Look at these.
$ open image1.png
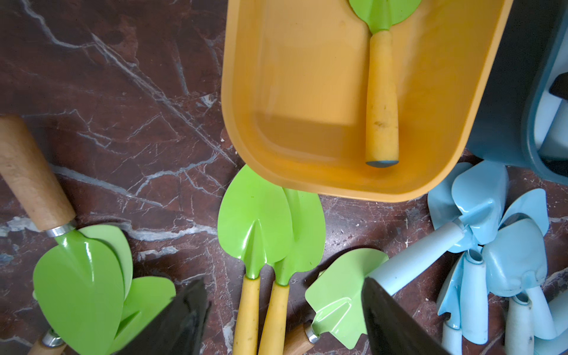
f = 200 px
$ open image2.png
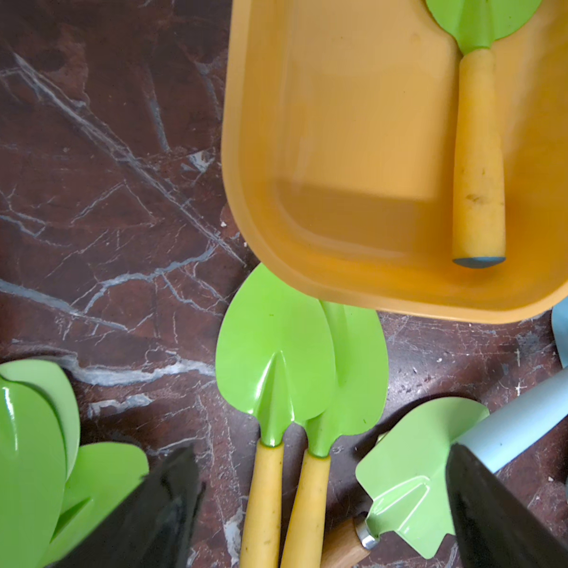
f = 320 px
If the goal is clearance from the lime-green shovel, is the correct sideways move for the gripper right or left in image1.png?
Left.

